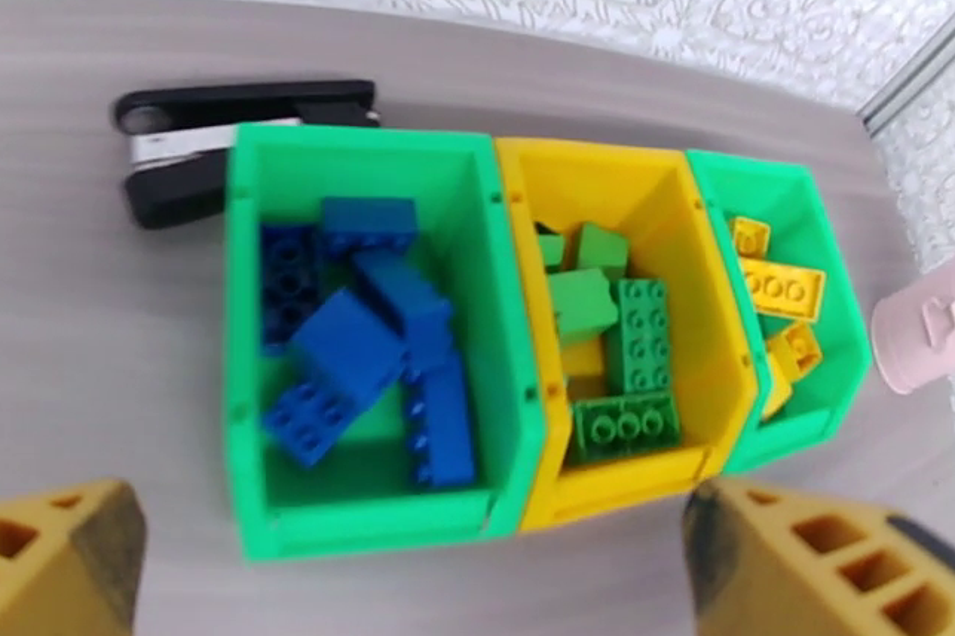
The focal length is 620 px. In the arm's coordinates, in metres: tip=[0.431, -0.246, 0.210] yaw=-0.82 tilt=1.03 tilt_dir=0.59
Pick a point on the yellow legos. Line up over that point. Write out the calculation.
Yellow legos: at (781, 289)
Spot straight below the gripper: (303, 539)
Gap right in the image ≈ 0.287 m
Gap up in the image ≈ 0.132 m
Image right, in the arm's axes = (cos(yaw), sin(yaw)) = (cos(-0.82), sin(-0.82)) = (0.682, -0.731)
Image up, in the arm's axes = (-sin(yaw), cos(yaw)) = (0.731, 0.682)
Move = gap right × image right + gap up × image up = 0.287 × (0.682, -0.731) + 0.132 × (0.731, 0.682) = (0.292, -0.120) m
New position = tip + move = (0.431, -0.246) + (0.292, -0.120) = (0.723, -0.366) m
Length of the move = √(0.292² + (-0.120)²) = 0.316 m
Already lined up (within 0.02 m)? 0.316 ≥ 0.02, so no
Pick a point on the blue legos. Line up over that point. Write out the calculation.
Blue legos: at (351, 338)
Spot straight below the gripper: (303, 539)
Gap right in the image ≈ 0.015 m
Gap up in the image ≈ 0.085 m
Image right, in the arm's axes = (cos(yaw), sin(yaw)) = (cos(-0.82), sin(-0.82)) = (0.682, -0.731)
Image up, in the arm's axes = (-sin(yaw), cos(yaw)) = (0.731, 0.682)
Move = gap right × image right + gap up × image up = 0.015 × (0.682, -0.731) + 0.085 × (0.731, 0.682) = (0.072, 0.047) m
New position = tip + move = (0.431, -0.246) + (0.072, 0.047) = (0.503, -0.199) m
Length of the move = √(0.072² + 0.047²) = 0.086 m
Already lined up (within 0.02 m)? 0.086 ≥ 0.02, so no
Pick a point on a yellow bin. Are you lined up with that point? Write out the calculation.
Yellow bin: at (603, 177)
Spot straight below the gripper: (303, 539)
Gap right in the image ≈ 0.145 m
Gap up in the image ≈ 0.180 m
Image right, in the arm's axes = (cos(yaw), sin(yaw)) = (cos(-0.82), sin(-0.82)) = (0.682, -0.731)
Image up, in the arm's axes = (-sin(yaw), cos(yaw)) = (0.731, 0.682)
Move = gap right × image right + gap up × image up = 0.145 × (0.682, -0.731) + 0.180 × (0.731, 0.682) = (0.230, 0.017) m
New position = tip + move = (0.431, -0.246) + (0.230, 0.017) = (0.661, -0.229) m
Length of the move = √(0.230² + 0.017²) = 0.231 m
Lined up (within 0.02 m)? 0.231 ≥ 0.02, so no
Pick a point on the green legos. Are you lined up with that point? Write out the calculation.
Green legos: at (626, 345)
Spot straight below the gripper: (303, 539)
Gap right in the image ≈ 0.166 m
Gap up in the image ≈ 0.099 m
Image right, in the arm's axes = (cos(yaw), sin(yaw)) = (cos(-0.82), sin(-0.82)) = (0.682, -0.731)
Image up, in the arm's axes = (-sin(yaw), cos(yaw)) = (0.731, 0.682)
Move = gap right × image right + gap up × image up = 0.166 × (0.682, -0.731) + 0.099 × (0.731, 0.682) = (0.186, -0.054) m
New position = tip + move = (0.431, -0.246) + (0.186, -0.054) = (0.617, -0.300) m
Length of the move = √(0.186² + (-0.054)²) = 0.194 m
Lined up (within 0.02 m)? 0.194 ≥ 0.02, so no
